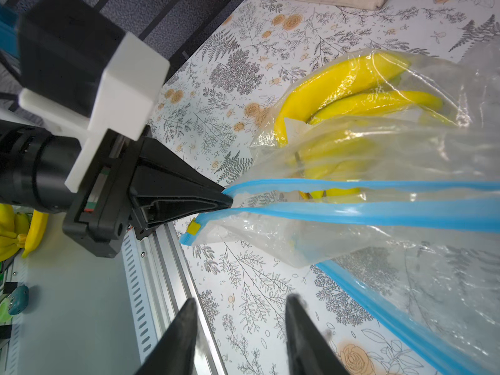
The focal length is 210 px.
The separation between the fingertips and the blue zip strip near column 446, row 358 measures 22.6 cm.
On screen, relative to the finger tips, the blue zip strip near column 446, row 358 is lower.
